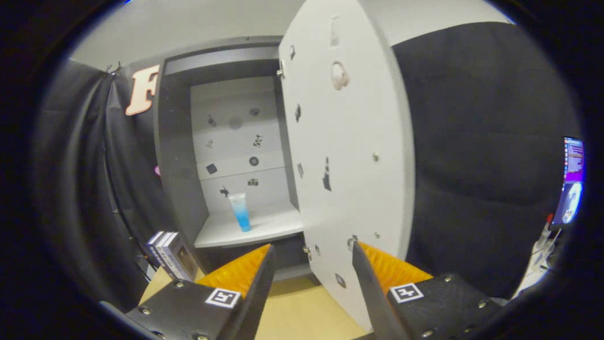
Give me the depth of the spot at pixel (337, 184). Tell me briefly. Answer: Roughly 11 in.
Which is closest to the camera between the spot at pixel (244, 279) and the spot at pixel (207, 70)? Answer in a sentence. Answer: The spot at pixel (244, 279) is closer.
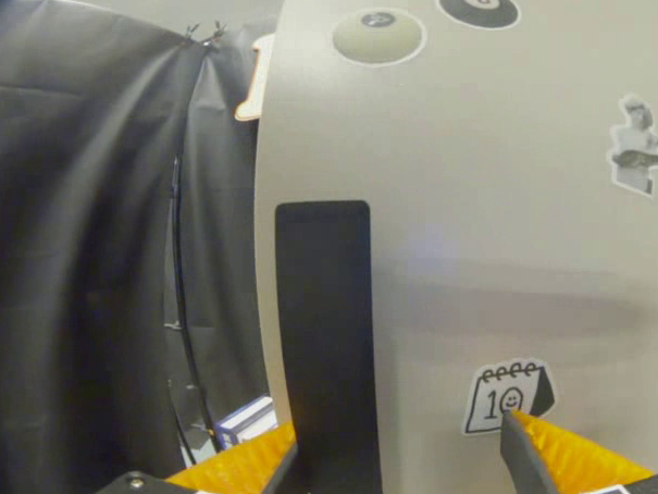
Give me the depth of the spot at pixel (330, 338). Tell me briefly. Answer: Roughly 4 in.
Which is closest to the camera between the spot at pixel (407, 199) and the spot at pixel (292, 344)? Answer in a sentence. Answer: The spot at pixel (292, 344) is closer.
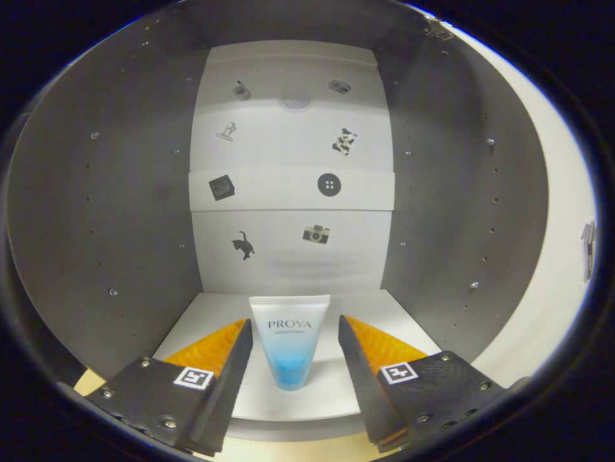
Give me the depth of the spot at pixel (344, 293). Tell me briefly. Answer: Roughly 14 in.
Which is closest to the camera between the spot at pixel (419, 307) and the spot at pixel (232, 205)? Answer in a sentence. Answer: The spot at pixel (419, 307) is closer.
